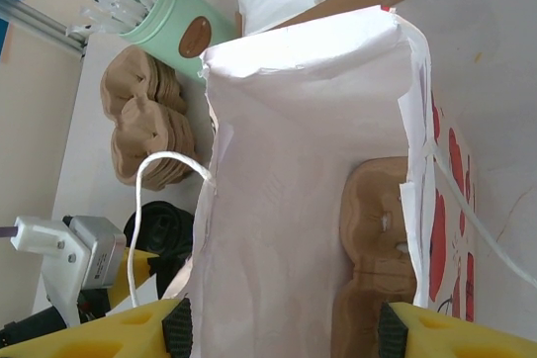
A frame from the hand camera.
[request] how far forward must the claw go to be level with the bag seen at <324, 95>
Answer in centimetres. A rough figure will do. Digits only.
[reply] 16
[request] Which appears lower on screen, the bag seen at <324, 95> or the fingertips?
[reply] the fingertips
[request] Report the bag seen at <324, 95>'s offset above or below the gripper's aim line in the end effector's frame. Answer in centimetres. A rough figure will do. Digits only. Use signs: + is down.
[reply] -1
